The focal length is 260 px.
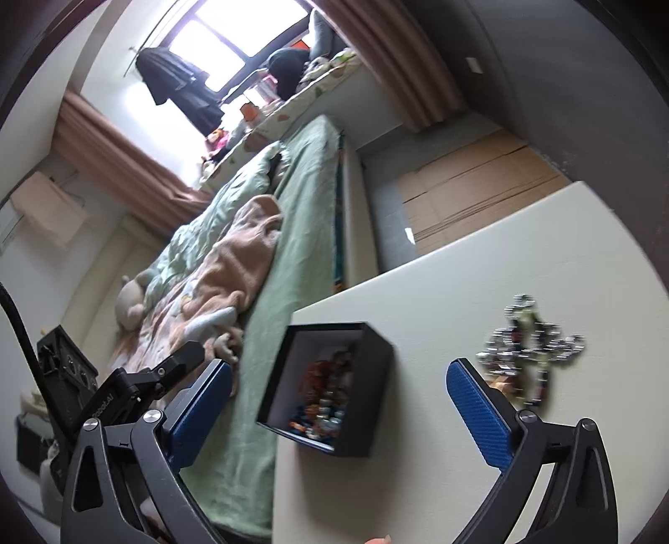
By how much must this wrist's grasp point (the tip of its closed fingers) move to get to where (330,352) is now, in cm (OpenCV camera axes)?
(-1.0, 3.7, 15.9)

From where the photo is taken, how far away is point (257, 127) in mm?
1400

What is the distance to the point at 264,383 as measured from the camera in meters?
0.341

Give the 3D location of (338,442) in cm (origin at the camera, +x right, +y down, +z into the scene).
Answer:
(0.0, 11.7, 17.0)

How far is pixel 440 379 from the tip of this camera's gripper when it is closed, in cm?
12.2

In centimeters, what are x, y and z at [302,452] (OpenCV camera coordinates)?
(-4.0, 18.0, 24.1)

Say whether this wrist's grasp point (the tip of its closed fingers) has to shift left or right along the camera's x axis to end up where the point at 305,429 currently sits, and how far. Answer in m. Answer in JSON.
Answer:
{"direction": "left", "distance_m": 0.034}

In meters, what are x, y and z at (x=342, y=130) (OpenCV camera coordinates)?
(0.022, -0.965, 1.368)

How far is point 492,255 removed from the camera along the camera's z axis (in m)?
0.228

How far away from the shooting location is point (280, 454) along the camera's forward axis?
253 mm

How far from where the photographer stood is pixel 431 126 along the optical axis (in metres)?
1.328

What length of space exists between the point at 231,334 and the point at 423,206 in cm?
90.7

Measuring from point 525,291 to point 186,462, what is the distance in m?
0.260

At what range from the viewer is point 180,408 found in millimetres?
72

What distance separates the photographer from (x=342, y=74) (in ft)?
3.701

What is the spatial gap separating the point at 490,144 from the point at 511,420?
1310 mm

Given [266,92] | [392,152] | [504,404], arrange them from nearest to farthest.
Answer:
1. [504,404]
2. [392,152]
3. [266,92]

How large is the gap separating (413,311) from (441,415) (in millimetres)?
111

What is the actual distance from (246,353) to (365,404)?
0.891 feet

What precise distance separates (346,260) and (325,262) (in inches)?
5.18

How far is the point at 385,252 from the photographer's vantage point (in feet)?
3.300

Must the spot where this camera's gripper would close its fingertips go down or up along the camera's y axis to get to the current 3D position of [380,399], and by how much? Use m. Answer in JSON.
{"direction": "down", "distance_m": 0.065}

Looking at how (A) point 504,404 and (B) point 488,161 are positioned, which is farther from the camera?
(B) point 488,161

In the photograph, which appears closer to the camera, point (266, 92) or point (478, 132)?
point (478, 132)

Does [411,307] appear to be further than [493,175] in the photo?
No

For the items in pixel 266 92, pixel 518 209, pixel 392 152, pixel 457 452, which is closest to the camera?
pixel 457 452

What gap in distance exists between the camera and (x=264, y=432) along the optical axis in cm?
28.9
